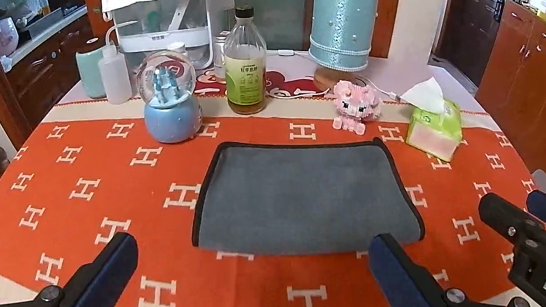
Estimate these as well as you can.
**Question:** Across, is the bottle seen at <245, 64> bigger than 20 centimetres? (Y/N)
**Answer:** N

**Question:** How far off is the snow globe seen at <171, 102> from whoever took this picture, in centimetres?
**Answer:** 42.4

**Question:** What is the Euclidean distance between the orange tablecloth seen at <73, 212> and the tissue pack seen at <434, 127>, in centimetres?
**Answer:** 60.8

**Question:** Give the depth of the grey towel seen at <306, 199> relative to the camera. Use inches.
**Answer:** 14.3

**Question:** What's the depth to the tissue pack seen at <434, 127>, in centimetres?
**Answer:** 40.0

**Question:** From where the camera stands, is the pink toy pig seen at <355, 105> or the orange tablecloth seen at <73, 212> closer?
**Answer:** orange tablecloth

